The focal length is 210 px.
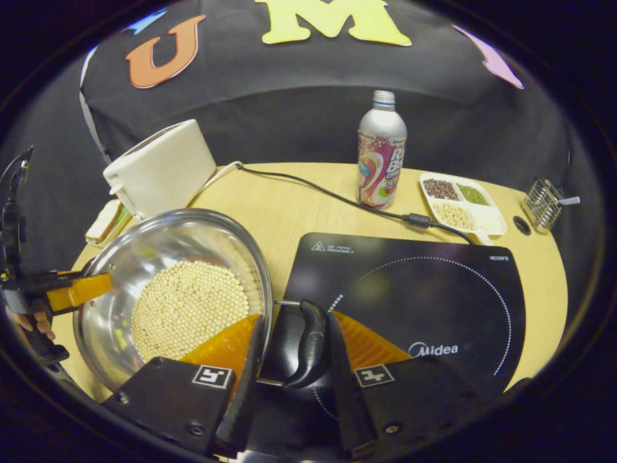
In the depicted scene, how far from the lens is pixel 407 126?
40.9 cm

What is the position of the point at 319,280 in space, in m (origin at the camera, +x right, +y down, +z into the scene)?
(0.010, 0.052, 0.189)

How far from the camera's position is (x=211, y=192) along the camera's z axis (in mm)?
406

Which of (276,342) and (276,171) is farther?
(276,171)

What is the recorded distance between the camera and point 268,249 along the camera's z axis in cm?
28.0

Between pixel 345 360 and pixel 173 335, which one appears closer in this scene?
pixel 345 360

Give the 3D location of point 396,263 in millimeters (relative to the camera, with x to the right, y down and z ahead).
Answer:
(89, 36, 191)

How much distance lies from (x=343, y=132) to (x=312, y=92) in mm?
142

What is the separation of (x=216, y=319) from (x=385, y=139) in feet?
0.986

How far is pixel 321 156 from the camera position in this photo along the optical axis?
1.737 ft

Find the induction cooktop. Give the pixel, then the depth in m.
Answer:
[425, 302], 0.156 m

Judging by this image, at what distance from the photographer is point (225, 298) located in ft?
0.623

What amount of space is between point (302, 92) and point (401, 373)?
559mm

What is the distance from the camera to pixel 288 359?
0.135 metres

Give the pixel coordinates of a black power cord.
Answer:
[341, 200]

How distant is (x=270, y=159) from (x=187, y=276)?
0.456 m

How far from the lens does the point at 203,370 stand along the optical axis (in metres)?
0.059

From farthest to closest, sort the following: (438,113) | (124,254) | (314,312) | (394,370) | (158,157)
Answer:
(438,113) → (158,157) → (124,254) → (314,312) → (394,370)

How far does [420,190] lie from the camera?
0.338m
